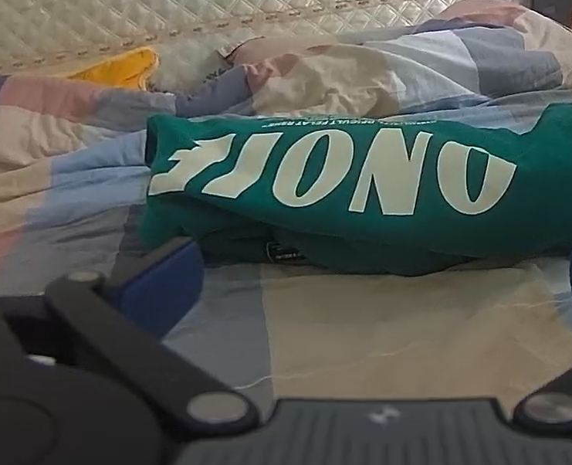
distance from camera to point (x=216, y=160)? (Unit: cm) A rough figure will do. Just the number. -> 54
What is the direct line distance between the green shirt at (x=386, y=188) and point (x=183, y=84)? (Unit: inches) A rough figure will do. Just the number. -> 36
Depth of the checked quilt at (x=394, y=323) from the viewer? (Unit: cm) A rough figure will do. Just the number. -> 45
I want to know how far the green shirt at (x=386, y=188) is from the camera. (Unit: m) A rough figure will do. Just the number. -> 0.44
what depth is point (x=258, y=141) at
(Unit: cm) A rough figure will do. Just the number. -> 54
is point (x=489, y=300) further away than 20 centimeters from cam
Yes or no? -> Yes
